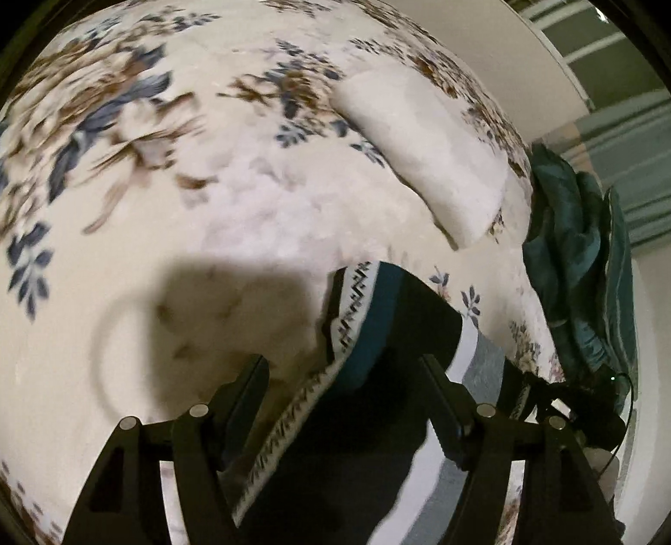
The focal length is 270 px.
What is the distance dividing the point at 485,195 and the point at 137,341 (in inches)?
15.24

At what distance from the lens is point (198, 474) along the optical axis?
0.04 m

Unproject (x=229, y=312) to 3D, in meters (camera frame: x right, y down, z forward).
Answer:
(-0.068, 0.025, 0.158)

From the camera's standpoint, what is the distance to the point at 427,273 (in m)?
0.27

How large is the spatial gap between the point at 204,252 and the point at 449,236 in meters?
0.28

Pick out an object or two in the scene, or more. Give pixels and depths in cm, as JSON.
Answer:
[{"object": "flower-printed white bed cover", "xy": [210, 211], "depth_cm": 16.7}]

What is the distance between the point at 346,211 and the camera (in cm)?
22.9

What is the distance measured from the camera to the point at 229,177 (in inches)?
7.09

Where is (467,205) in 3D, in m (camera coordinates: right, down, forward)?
(0.160, -0.084, 0.285)

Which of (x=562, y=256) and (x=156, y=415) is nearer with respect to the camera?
(x=156, y=415)

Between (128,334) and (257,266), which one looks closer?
(128,334)

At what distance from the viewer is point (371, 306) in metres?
0.17

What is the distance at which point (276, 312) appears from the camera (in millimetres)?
175

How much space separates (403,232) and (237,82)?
0.24 m

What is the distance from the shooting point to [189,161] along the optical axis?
0.17 meters

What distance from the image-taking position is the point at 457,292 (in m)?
0.29

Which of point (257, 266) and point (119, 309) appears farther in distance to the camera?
point (257, 266)

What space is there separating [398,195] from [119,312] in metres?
0.27
